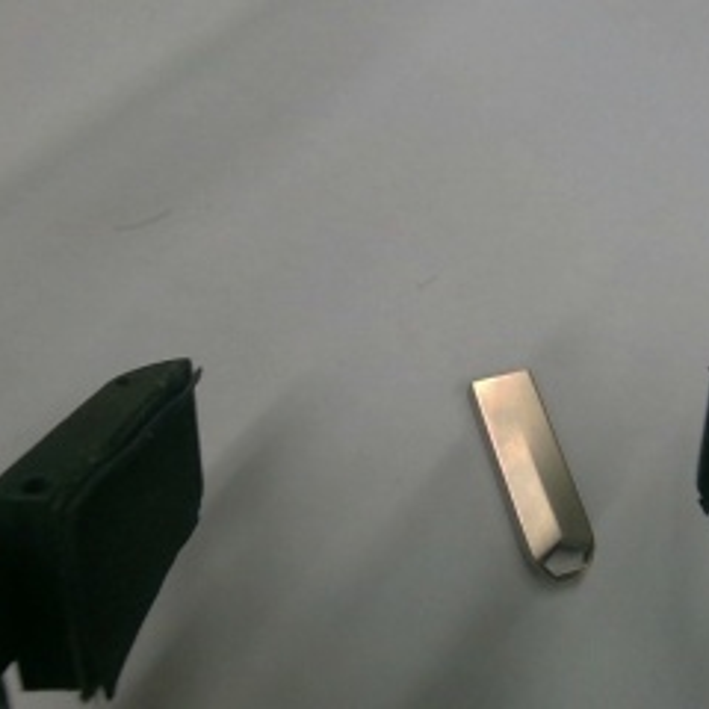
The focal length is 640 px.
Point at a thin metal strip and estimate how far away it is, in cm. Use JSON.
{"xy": [542, 494], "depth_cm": 11.6}
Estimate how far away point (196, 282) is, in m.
0.132
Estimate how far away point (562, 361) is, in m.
0.131
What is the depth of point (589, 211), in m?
0.146
